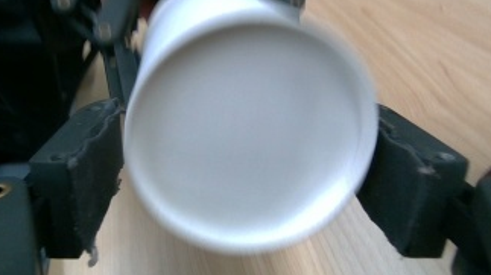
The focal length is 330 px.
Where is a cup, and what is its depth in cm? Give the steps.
Position in the image: (251, 119)
Endpoints: (179, 234), (299, 22)
Apparent span = √((299 - 179)² + (234 - 22)²) = 244 px
Physical span ≈ 6.3 cm
Distance = focal length · physical span / apparent span = 330 · 6.3 / 244 = 8.5 cm
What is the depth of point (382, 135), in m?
0.075
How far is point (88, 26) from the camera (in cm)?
14.3
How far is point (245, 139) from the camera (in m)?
0.087
